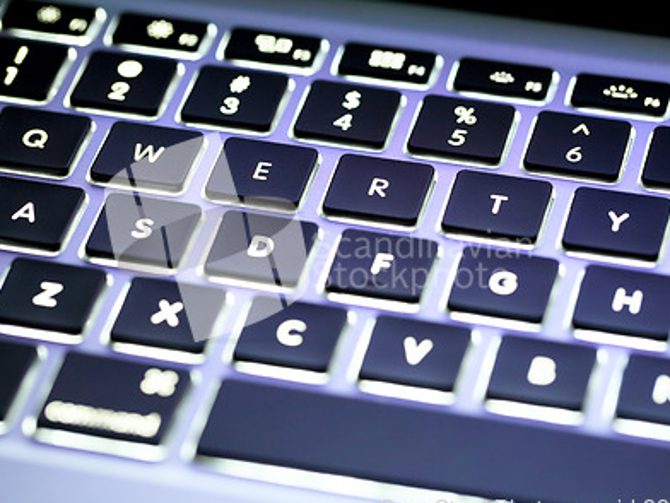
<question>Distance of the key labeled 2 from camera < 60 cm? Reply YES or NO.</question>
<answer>YES</answer>
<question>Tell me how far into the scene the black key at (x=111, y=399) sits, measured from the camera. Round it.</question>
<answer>24 cm</answer>
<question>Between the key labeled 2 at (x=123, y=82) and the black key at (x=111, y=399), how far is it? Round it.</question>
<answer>6 cm</answer>
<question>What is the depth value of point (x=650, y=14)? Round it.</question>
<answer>28 cm</answer>
